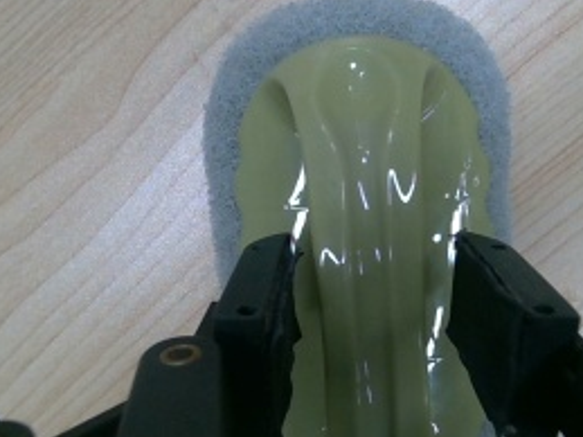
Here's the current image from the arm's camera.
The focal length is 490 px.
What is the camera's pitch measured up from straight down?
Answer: 9 deg.
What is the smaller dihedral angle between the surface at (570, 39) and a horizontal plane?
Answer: 0 deg.
